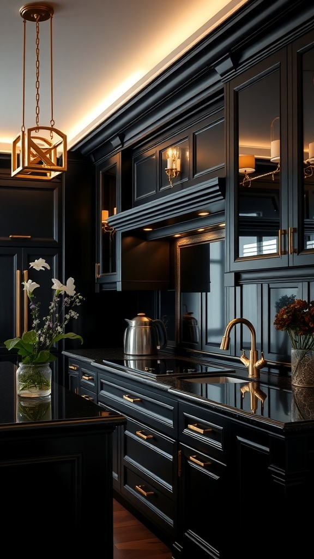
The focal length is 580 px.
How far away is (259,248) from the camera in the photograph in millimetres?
2689

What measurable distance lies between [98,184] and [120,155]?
64cm

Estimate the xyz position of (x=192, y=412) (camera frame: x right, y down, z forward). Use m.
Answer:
(0.17, 0.62, 2.71)

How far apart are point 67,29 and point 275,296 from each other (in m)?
1.89

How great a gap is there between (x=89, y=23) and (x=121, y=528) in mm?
2851

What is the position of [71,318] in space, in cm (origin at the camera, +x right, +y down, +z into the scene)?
(-75, 34, 510)

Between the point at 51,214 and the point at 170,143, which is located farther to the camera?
the point at 51,214

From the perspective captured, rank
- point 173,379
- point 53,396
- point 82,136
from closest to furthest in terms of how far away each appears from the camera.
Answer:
point 53,396 < point 173,379 < point 82,136

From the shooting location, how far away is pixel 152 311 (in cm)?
498

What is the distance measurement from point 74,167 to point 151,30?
82.1 inches

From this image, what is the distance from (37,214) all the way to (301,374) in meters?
3.28

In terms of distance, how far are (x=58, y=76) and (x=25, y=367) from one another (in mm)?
2363

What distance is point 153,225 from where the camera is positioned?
13.7 feet

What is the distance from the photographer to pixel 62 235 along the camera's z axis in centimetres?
521

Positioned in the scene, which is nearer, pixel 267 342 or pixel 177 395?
pixel 177 395

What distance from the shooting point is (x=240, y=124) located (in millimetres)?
2846

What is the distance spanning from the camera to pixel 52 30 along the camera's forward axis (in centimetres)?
327

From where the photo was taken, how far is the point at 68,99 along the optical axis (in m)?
4.41

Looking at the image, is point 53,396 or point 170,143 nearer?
point 53,396

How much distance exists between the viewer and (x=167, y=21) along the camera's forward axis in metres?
3.18

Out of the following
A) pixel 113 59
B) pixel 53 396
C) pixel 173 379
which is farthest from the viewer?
pixel 113 59

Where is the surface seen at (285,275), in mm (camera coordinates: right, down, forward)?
(570, -16, 2588)

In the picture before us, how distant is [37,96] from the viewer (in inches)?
128
